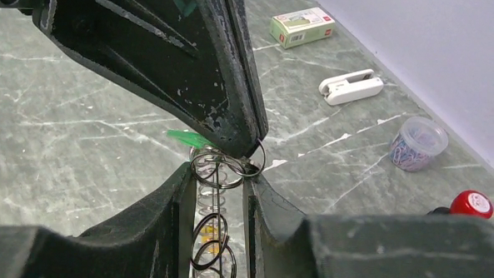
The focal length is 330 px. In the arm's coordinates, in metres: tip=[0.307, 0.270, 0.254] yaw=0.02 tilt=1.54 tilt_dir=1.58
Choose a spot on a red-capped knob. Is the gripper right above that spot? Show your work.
Red-capped knob: pixel (472, 203)
Where the gripper would land: (226, 167)
Error right in the image ≈ 0.285 m
Error up in the image ≈ 0.076 m, after correcting for the viewing angle (in raw pixels, the point is below the landing spot)
Image right, in the arm's axes = (cos(yaw), sin(yaw)) = (cos(0.02), sin(0.02)) = (1.000, 0.020)
Image up, in the arm's axes = (-sin(yaw), cos(yaw)) = (-0.020, 1.000)
Move = error right × image right + error up × image up = 0.285 × (1.000, 0.020) + 0.076 × (-0.020, 1.000) = (0.283, 0.082) m
Goal = tip + move = (0.307, 0.270) + (0.283, 0.082) = (0.590, 0.352) m
Length of the move = √(0.283² + 0.082²) = 0.295 m
Lined up (within 0.02 m)? 0.295 ≥ 0.02, so no
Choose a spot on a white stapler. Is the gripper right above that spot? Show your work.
White stapler: pixel (359, 85)
Where the gripper would land: (226, 167)
Error right in the image ≈ 0.228 m
Error up in the image ≈ 0.299 m
Image right, in the arm's axes = (cos(yaw), sin(yaw)) = (cos(0.02), sin(0.02)) = (1.000, 0.020)
Image up, in the arm's axes = (-sin(yaw), cos(yaw)) = (-0.020, 1.000)
Move = error right × image right + error up × image up = 0.228 × (1.000, 0.020) + 0.299 × (-0.020, 1.000) = (0.222, 0.304) m
Goal = tip + move = (0.307, 0.270) + (0.222, 0.304) = (0.529, 0.574) m
Length of the move = √(0.222² + 0.304²) = 0.376 m
Lined up (within 0.02 m)? 0.376 ≥ 0.02, so no
